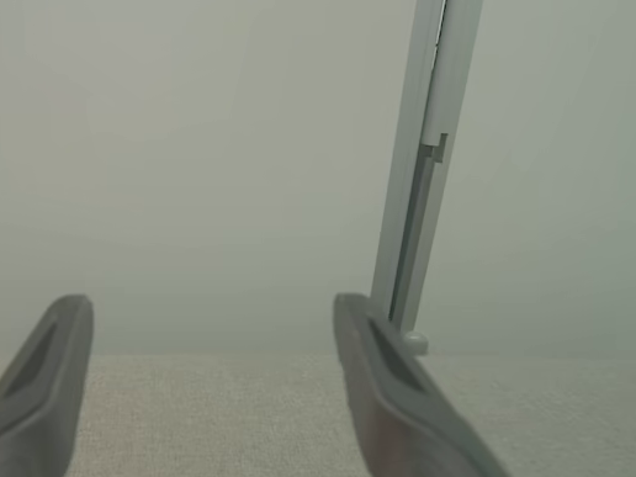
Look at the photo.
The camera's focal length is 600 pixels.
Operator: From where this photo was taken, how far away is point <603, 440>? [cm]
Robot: 40.1
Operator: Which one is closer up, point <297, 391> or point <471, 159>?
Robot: point <297, 391>
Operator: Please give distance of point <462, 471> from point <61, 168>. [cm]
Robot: 65.1
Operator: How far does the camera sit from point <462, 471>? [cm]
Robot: 7.2
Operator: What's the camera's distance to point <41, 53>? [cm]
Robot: 60.0
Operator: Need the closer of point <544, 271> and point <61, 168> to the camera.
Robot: point <61, 168>
